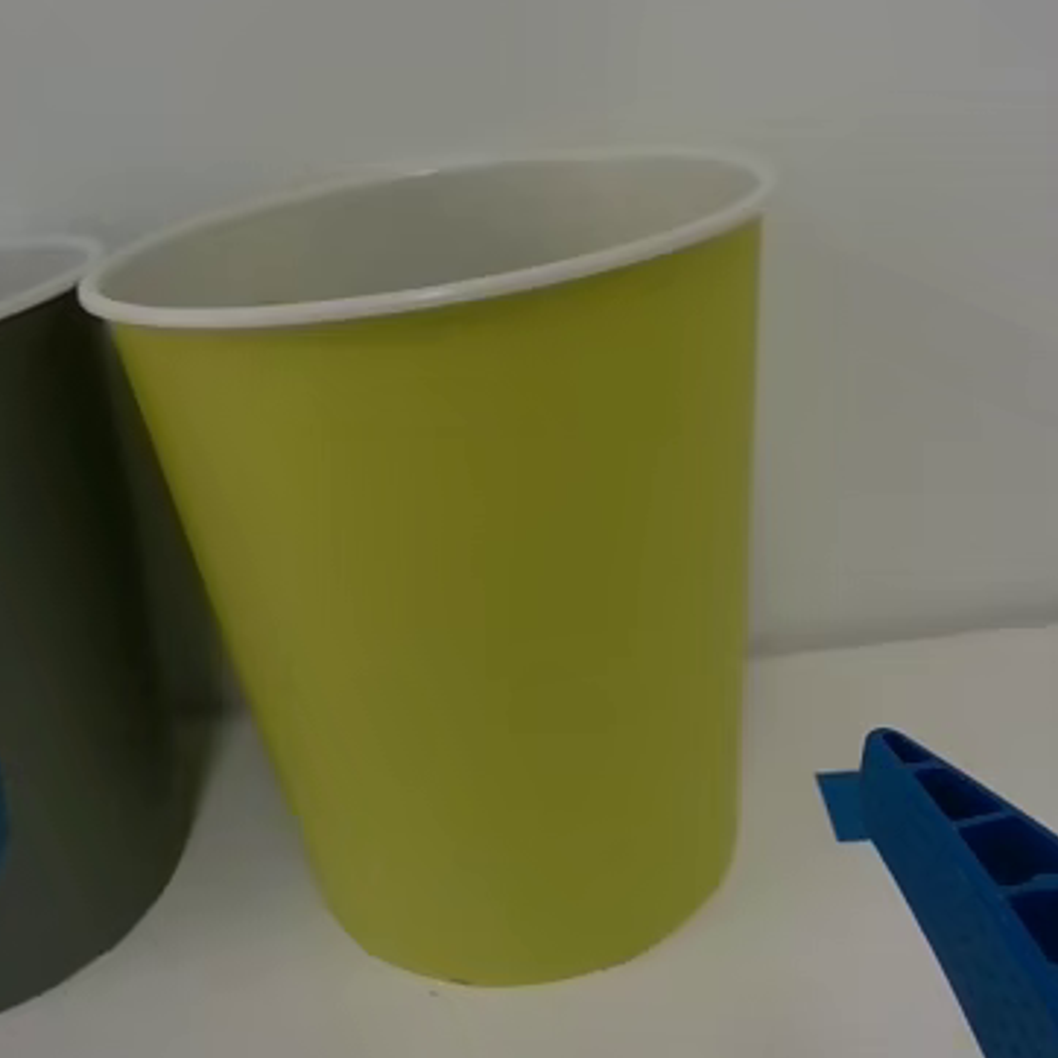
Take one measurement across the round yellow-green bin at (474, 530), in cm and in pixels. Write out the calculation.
Actual span ~ 27.9 cm
Opposite edges: (420, 175), (478, 979)
Apparent span = sqrt((478 - 420)**2 + (979 - 175)**2) = 806 px
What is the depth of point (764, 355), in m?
0.457
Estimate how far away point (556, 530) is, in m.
0.290
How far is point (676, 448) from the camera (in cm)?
29.4
